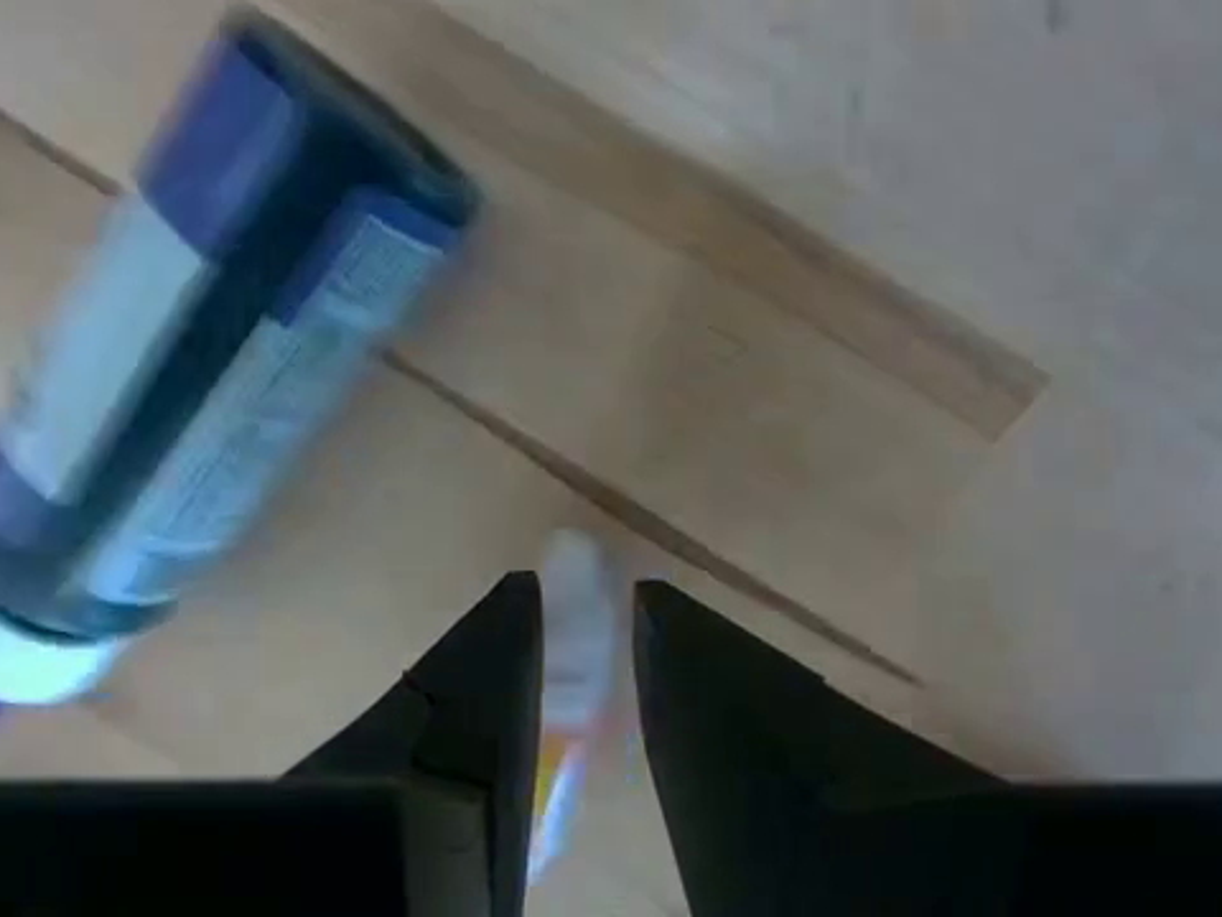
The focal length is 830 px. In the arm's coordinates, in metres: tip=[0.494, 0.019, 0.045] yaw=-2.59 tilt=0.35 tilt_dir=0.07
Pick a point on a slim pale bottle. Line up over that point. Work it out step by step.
Slim pale bottle: at (566, 676)
Where the gripper would land: (617, 566)
Offset right in the image ≈ -0.008 m
Offset up in the image ≈ -0.019 m
Image right, in the arm's axes = (cos(yaw), sin(yaw)) = (cos(-2.59), sin(-2.59)) = (-0.852, -0.524)
Image up, in the arm's axes = (-sin(yaw), cos(yaw)) = (0.524, -0.852)
Move = offset right × image right + offset up × image up = -0.008 × (-0.852, -0.524) + (-0.019) × (0.524, -0.852) = (-0.003, 0.020) m
Target = tip + move = (0.494, 0.019) + (-0.003, 0.020) = (0.491, 0.039) m
Length of the move = √((-0.003)² + 0.020²) = 0.02022 m
Lined up to begin with (within 0.02 m)? 0.02022 ≥ 0.02, so no
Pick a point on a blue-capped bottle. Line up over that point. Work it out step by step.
Blue-capped bottle: at (187, 383)
Where the gripper would land: (617, 566)
Offset right in the image ≈ -0.042 m
Offset up in the image ≈ 0.032 m
Image right, in the arm's axes = (cos(yaw), sin(yaw)) = (cos(-2.59), sin(-2.59)) = (-0.852, -0.524)
Image up, in the arm's axes = (-sin(yaw), cos(yaw)) = (0.524, -0.852)
Move = offset right × image right + offset up × image up = -0.042 × (-0.852, -0.524) + 0.032 × (0.524, -0.852) = (0.053, -0.005) m
Target = tip + move = (0.494, 0.019) + (0.053, -0.005) = (0.547, 0.014) m
Length of the move = √(0.053² + (-0.005)²) = 0.053 m
Lined up to begin with (within 0.02 m)? 0.053 ≥ 0.02, so no
